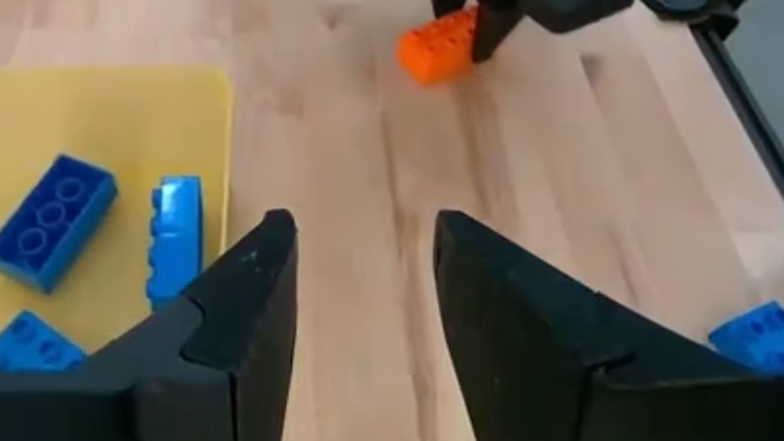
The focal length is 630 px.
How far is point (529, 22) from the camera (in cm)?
44.4
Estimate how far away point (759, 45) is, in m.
1.674
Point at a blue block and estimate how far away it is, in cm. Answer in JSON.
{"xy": [36, 246], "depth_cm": 30.1}
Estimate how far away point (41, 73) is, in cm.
30.7
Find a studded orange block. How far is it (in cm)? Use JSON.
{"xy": [433, 45], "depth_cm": 39.2}
